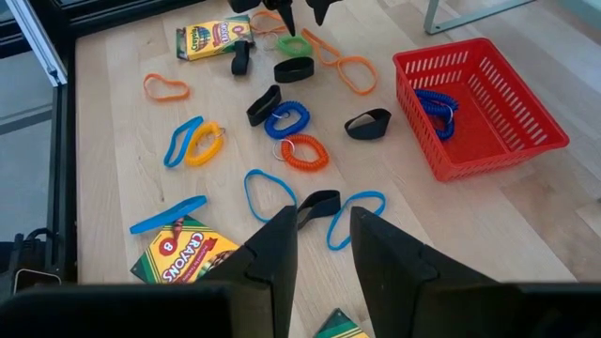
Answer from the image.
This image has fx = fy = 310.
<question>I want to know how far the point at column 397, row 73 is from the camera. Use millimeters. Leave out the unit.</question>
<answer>340</answer>
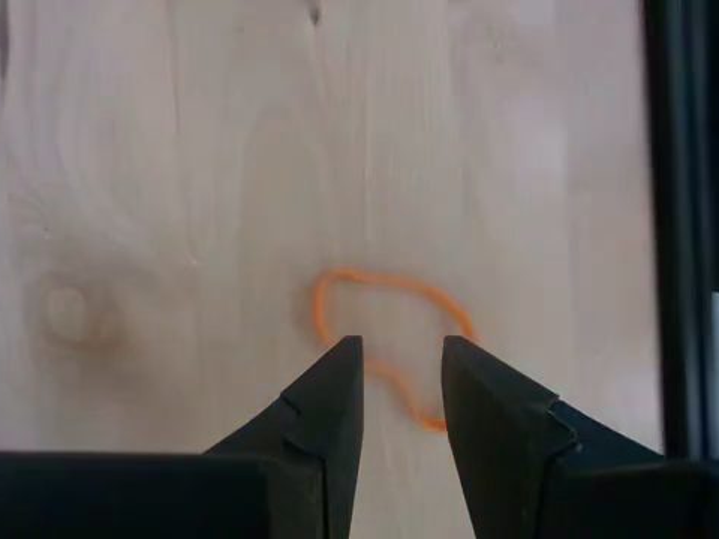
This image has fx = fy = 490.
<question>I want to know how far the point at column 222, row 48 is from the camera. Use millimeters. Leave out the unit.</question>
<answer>148</answer>
